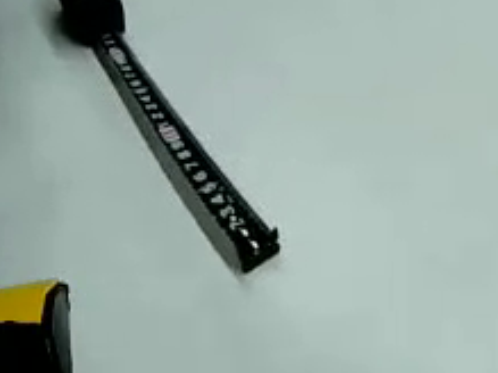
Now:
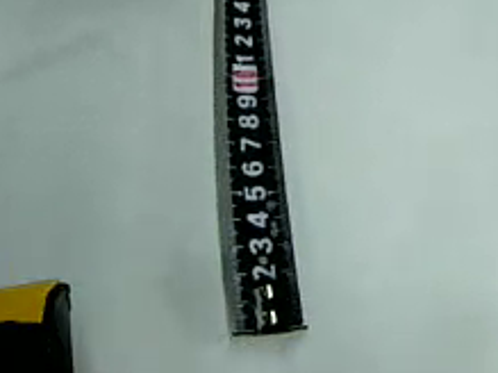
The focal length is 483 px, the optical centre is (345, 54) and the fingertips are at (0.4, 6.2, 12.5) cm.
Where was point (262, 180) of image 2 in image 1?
[239, 215]
